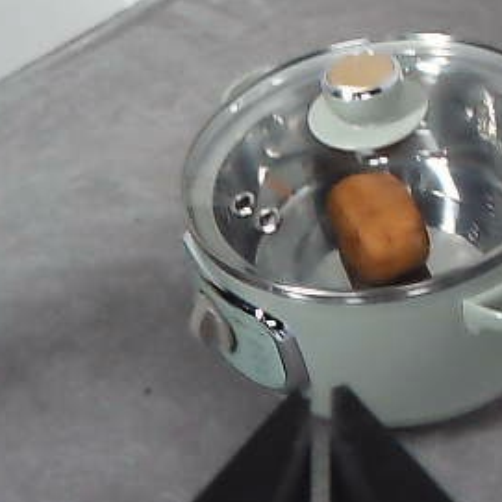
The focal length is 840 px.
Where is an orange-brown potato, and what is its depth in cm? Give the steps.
Location: (382, 238)
Endpoints: (338, 239), (417, 213)
Size in pixels = √((417 − 338)² + (239 − 213)²) = 83 px
Real size ≈ 5.3 cm
Distance = focal length × real size ÷ size in pixels = 840 × 5.3 ÷ 83 = 53.6 cm
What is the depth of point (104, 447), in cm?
55.0
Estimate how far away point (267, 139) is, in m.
0.577
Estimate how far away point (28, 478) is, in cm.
54.4
